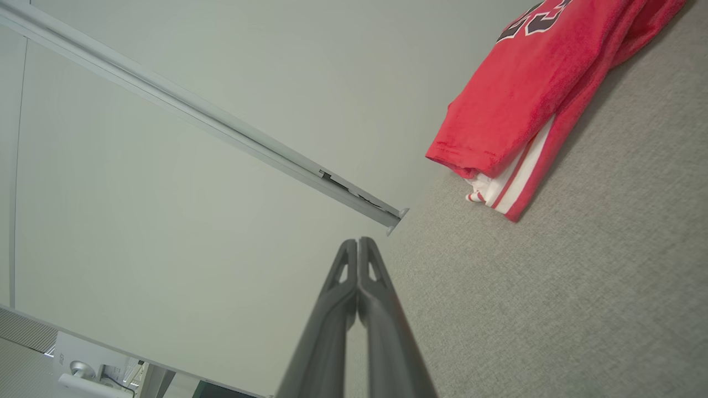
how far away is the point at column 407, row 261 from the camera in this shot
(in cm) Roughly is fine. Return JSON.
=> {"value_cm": 35}
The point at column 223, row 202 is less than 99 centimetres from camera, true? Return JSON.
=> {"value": true}
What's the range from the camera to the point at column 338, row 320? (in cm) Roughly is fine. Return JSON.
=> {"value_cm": 7}
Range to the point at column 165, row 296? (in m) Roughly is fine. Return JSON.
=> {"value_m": 0.94}
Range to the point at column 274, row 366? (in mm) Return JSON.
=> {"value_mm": 1118}
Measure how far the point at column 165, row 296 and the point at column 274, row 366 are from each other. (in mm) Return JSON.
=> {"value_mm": 505}
